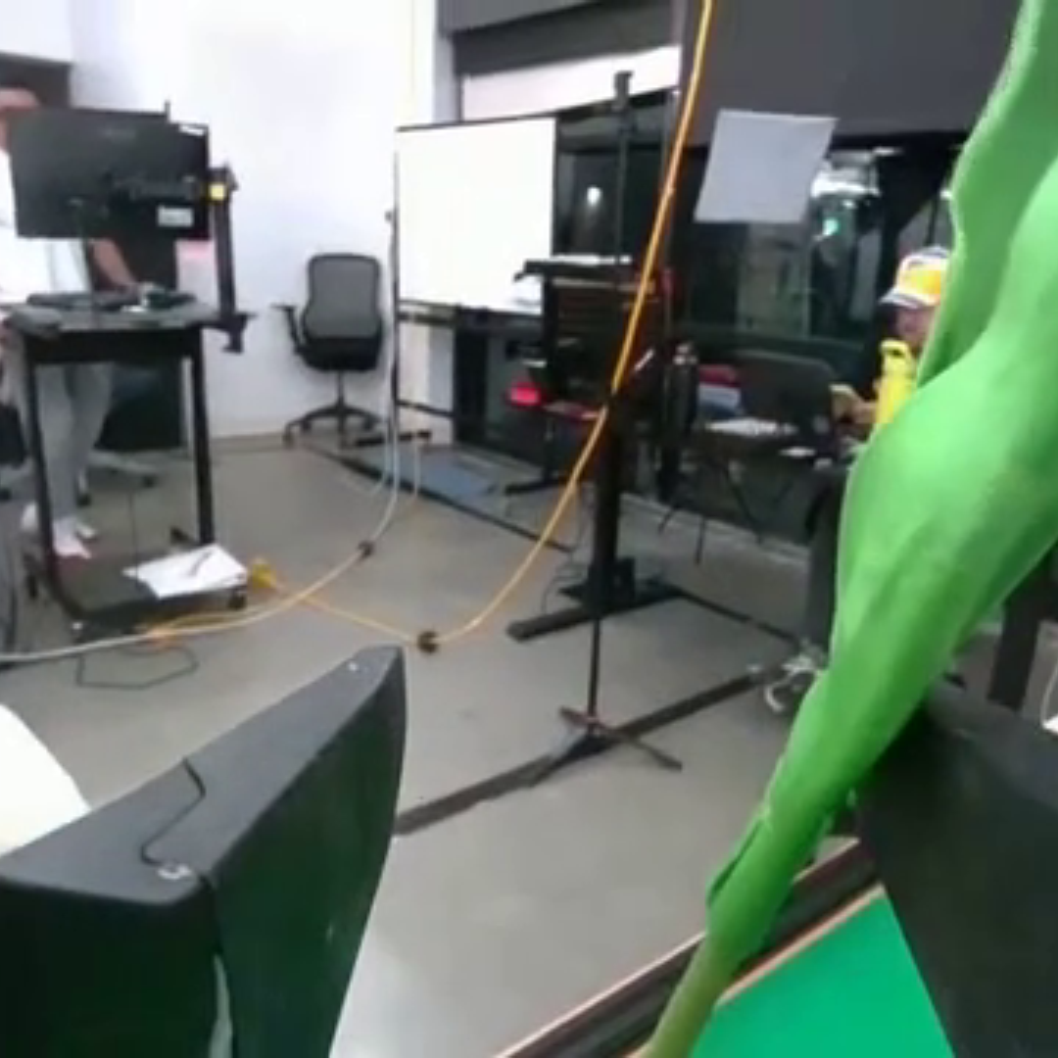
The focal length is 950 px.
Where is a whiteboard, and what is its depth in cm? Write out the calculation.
Position in the image: (474, 204)
Endpoints: (476, 124), (476, 307)
Span in the image = 307 - 124 = 183 px
Physical span ≈ 81.7 cm
Distance = focal length * physical span / span in the image = 950 * 81.7 / 183 = 424.1 cm
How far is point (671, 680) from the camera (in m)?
2.728
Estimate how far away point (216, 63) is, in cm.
465.9
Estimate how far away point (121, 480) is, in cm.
422.7
